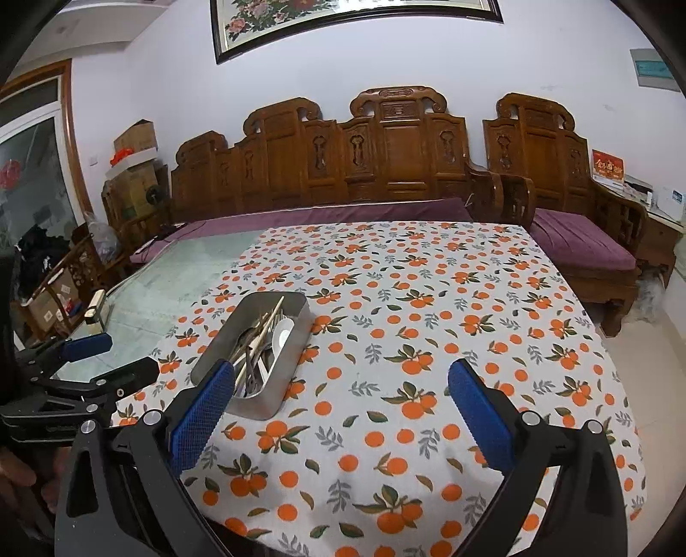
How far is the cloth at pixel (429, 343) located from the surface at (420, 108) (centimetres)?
around 130.0 centimetres
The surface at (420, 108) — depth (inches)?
around 43.6 inches
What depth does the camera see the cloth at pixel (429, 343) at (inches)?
around 14.5 inches
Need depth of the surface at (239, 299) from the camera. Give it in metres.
around 0.538 metres
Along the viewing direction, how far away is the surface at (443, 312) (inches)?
around 16.5 inches
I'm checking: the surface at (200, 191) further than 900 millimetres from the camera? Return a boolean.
true
